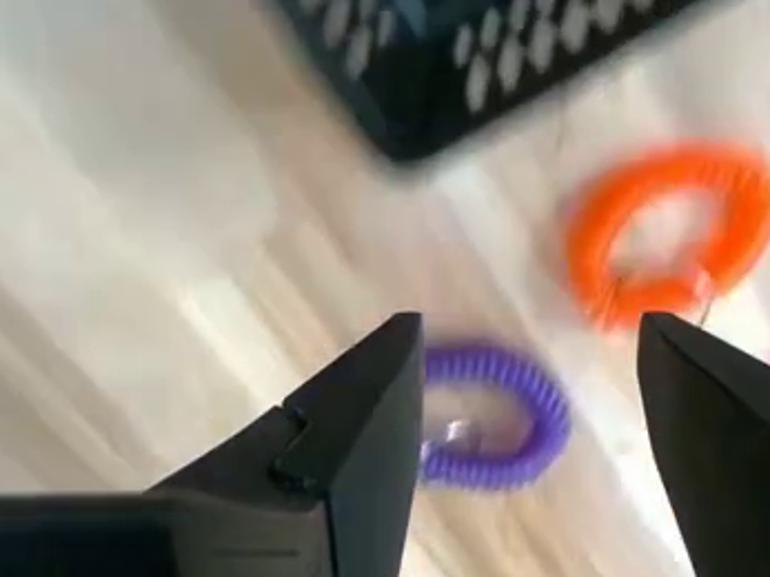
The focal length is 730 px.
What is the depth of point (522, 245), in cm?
18.9
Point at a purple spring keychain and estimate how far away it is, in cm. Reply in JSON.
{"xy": [469, 360], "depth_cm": 19.6}
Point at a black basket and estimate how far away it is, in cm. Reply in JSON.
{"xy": [453, 12], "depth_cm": 16.4}
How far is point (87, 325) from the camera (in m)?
0.193
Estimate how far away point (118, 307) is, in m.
0.192
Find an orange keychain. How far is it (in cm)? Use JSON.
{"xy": [724, 169], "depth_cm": 18.0}
